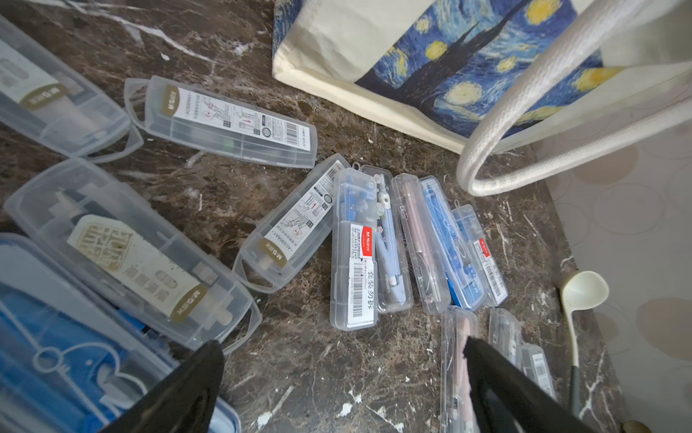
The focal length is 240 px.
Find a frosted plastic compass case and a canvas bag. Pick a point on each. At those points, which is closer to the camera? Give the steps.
Frosted plastic compass case: at (395, 295), depth ≈ 22.3 cm
Canvas bag: at (416, 64), depth ≈ 20.2 cm
Compare the depths: 20.2 < 22.3
Closer: canvas bag
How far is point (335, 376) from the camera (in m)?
0.190
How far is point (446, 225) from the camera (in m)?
0.296
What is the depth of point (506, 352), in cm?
28.6
